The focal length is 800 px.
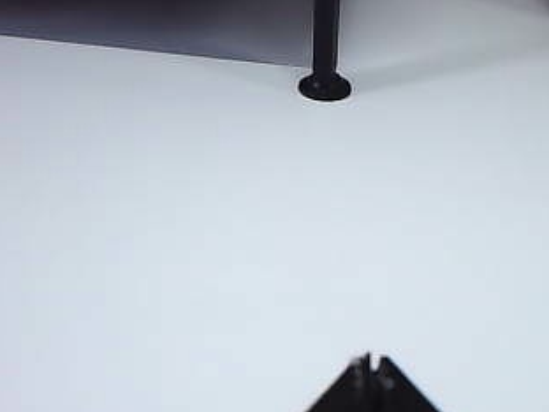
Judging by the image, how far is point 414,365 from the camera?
0.883 ft

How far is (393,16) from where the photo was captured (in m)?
0.528

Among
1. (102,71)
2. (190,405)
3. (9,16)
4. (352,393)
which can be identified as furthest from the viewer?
(9,16)

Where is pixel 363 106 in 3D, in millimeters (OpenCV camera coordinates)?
(47, -53, 424)

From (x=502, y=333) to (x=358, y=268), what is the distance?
0.062 meters

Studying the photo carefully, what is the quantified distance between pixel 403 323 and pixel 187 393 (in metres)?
0.081

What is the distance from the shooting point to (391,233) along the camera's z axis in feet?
1.083

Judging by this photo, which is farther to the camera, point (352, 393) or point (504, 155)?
point (504, 155)

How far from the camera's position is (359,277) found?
30.8cm

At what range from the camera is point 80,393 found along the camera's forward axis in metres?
0.262

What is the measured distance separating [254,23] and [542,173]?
0.223 meters

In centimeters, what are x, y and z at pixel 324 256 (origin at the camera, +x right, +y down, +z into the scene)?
(2.0, 2.0, 31.8)

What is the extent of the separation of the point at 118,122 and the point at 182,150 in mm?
42

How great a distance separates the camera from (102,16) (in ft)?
1.688

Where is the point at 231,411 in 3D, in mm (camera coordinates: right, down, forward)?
(-13, 65, 255)

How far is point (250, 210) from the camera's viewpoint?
13.57 inches

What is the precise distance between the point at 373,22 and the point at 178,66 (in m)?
0.140

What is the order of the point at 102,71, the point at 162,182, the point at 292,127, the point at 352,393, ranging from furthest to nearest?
the point at 102,71, the point at 292,127, the point at 162,182, the point at 352,393

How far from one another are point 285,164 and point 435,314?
11.7 centimetres

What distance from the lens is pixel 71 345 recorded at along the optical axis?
0.280m

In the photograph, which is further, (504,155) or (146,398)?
(504,155)

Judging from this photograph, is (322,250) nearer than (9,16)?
Yes

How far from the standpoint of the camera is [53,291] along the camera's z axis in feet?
0.991
